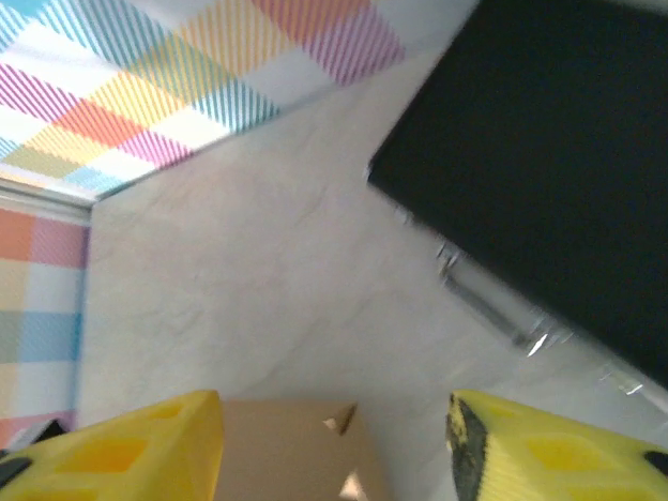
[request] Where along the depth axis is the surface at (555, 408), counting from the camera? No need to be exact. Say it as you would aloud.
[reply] thirty-two centimetres
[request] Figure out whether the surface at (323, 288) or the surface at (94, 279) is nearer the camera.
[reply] the surface at (323, 288)
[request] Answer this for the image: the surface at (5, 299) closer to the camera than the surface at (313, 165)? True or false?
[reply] false
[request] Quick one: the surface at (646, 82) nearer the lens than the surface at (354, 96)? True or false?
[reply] true
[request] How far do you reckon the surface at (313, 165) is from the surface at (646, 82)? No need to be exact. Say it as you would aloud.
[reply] thirty-two centimetres
